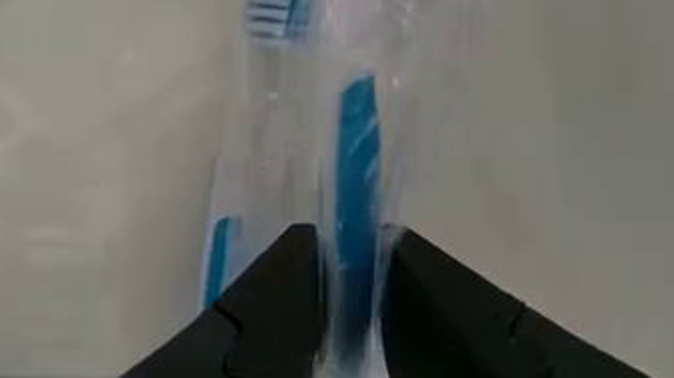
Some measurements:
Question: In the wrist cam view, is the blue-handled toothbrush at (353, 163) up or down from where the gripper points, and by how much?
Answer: Measured in the wrist cam image, the blue-handled toothbrush at (353, 163)'s vertical distance from the end effector's aim line is 0.021 m up.

